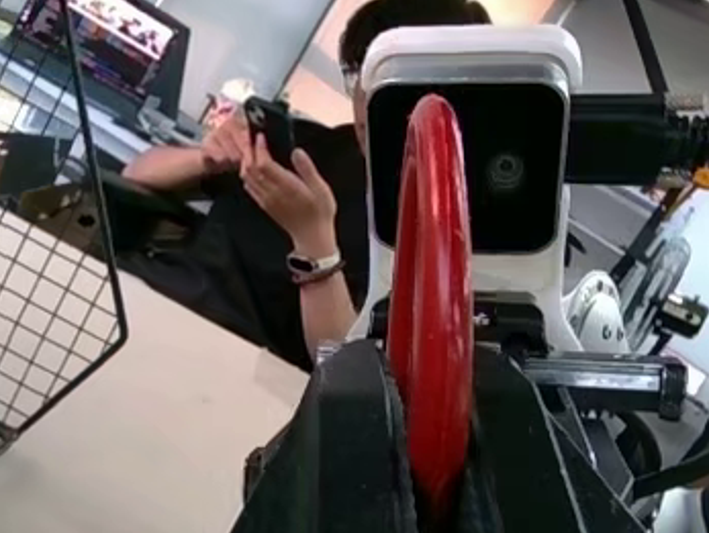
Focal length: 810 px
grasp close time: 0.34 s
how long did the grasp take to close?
The grasp took 0.34 s to close.
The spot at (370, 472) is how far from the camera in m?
The depth is 0.066 m.
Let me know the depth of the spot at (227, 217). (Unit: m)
Around 1.176 m.
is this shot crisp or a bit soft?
It's a bit soft, with fine detail smeared.
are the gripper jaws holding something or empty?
They're closed on something.
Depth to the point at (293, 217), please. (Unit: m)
It's about 0.967 m away.
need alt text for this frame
A robot gripper's black jaws hold a glossy red curved object above a pale surface, with someone using a phone in the background.
